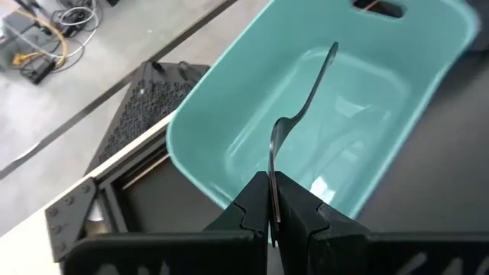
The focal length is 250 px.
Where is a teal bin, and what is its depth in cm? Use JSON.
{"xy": [398, 54], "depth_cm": 21.8}
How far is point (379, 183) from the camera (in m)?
0.205
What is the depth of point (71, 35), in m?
2.021
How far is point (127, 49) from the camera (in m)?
1.744
